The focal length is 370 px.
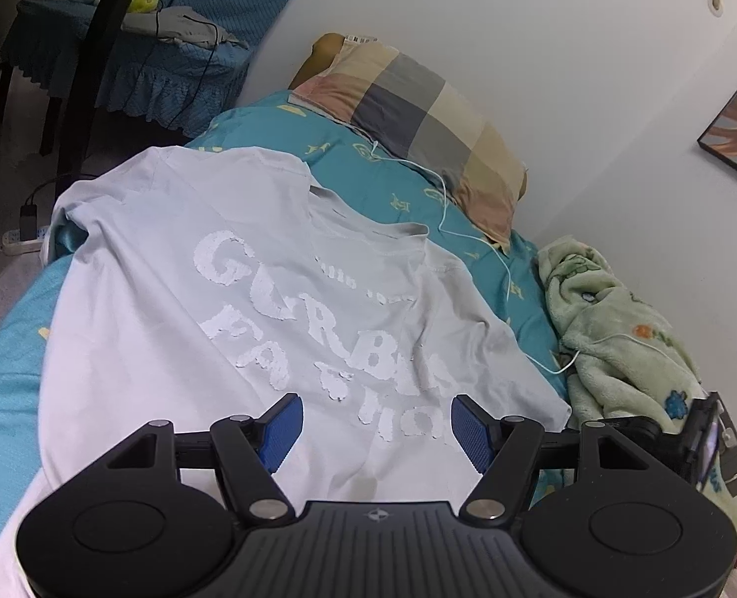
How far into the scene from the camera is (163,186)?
1.048 feet

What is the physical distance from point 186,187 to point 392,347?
263 millimetres

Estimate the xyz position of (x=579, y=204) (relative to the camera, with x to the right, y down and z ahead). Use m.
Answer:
(0.835, -0.386, 1.280)

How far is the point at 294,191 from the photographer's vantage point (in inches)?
16.95

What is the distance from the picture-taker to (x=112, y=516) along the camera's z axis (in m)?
0.047

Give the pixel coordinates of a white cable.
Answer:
[479,241]

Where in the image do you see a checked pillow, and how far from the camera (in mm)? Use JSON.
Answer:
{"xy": [425, 117], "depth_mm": 911}

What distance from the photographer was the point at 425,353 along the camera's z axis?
361mm

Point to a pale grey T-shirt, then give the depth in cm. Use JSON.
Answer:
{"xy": [187, 275], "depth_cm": 26.9}

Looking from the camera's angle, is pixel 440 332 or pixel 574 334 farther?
pixel 574 334

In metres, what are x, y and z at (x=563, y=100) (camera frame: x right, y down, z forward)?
(0.688, -0.719, 1.059)

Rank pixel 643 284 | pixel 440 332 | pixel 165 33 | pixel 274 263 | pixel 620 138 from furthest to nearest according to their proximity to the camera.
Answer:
pixel 620 138 > pixel 643 284 > pixel 165 33 > pixel 440 332 > pixel 274 263

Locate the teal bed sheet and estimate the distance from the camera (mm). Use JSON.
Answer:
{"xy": [375, 176], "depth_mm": 704}

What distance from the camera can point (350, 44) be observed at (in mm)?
904

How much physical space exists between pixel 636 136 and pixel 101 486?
1.664m

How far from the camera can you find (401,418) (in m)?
0.310

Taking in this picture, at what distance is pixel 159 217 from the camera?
289mm

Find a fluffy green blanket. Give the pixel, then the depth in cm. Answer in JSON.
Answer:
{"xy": [618, 325], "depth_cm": 57.7}

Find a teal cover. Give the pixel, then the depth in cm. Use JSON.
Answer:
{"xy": [142, 57], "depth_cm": 61.4}

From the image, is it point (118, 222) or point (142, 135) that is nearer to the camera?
point (118, 222)

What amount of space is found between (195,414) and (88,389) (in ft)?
0.224

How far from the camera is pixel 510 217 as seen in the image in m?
1.020
